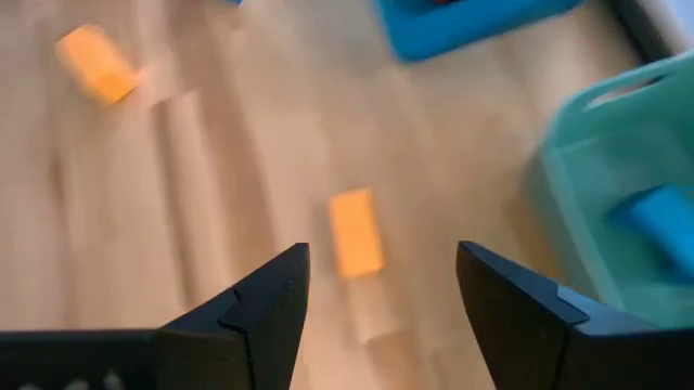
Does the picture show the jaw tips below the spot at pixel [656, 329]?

No.

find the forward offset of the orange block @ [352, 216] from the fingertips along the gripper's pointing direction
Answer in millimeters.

Around 148 mm forward.

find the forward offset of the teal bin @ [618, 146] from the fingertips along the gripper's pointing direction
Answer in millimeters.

Around 174 mm forward.

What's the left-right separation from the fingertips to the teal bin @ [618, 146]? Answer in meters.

Just about 0.196 m to the right.

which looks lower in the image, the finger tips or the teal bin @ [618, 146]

The finger tips are lower in the image.

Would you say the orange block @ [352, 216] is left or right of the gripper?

Left, I think.

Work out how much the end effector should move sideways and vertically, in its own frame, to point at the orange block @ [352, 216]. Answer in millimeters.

You'd move 12 mm to the left and 52 mm down.

